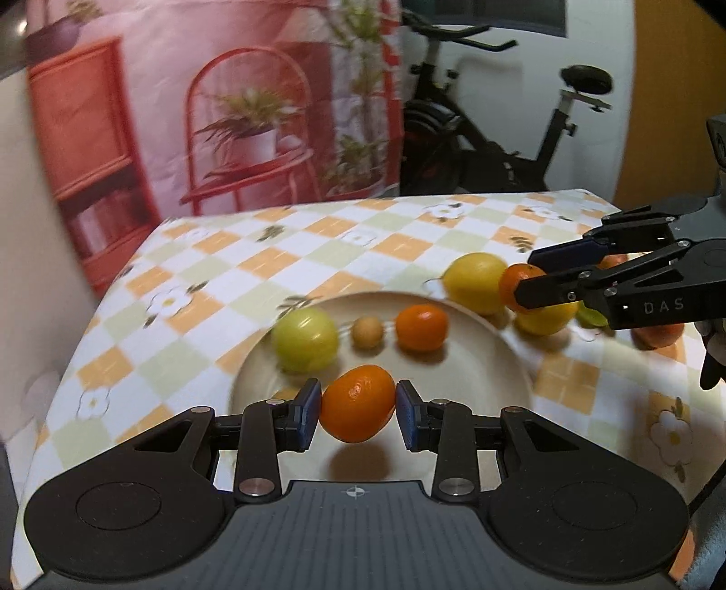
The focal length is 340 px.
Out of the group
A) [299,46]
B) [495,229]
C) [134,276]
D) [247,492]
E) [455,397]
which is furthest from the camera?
[299,46]

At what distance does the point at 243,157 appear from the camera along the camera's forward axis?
81.1 cm

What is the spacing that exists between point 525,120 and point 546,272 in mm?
1448

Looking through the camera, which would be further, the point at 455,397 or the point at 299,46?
the point at 299,46

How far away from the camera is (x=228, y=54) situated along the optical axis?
62.4 centimetres

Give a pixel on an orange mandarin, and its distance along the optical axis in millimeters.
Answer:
(357, 403), 147 millimeters

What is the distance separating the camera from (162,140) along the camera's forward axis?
23.92 inches

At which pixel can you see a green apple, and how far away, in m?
(306,338), 0.225 m

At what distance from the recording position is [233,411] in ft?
0.649

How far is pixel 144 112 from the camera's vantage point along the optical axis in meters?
0.540

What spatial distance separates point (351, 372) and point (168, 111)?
2.485 ft

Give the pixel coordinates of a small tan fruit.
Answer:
[368,332]

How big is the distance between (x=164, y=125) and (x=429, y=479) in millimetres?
810

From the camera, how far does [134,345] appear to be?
0.282 m

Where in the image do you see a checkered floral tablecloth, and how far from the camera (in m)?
(318, 254), 0.396 m

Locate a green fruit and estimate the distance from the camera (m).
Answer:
(590,318), 0.269 m

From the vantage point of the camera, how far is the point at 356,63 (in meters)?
0.956

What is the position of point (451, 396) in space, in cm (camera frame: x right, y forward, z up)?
(6.7, 22.8, -6.4)

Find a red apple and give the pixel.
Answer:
[658, 334]

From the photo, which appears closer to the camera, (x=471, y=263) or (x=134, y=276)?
(x=471, y=263)

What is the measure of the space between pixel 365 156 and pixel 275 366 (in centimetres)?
113.2

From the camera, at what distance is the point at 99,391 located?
9.27 inches

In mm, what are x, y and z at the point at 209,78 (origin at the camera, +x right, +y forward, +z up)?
(-348, 623, 544)
